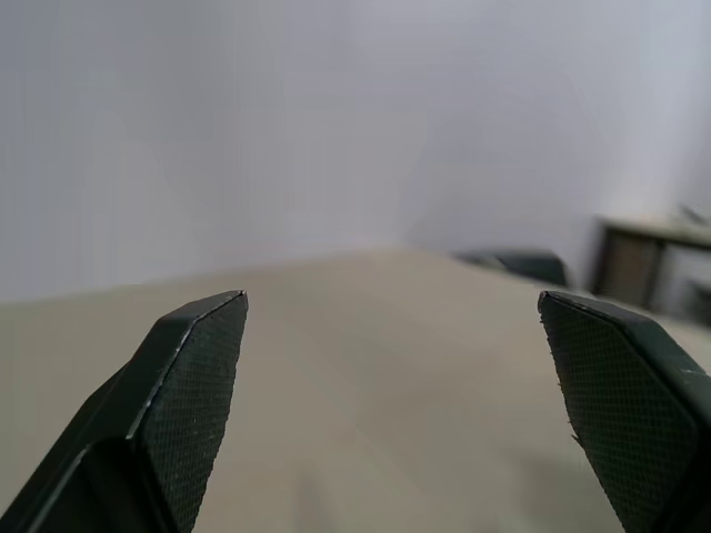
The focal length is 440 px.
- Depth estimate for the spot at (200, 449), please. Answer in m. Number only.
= 0.074
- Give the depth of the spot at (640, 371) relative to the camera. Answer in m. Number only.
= 0.067
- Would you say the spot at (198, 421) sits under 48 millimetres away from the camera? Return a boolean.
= false
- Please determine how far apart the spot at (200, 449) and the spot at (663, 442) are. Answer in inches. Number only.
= 2.8
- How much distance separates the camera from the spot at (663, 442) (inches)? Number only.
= 2.5
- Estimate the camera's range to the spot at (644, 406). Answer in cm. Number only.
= 6.6
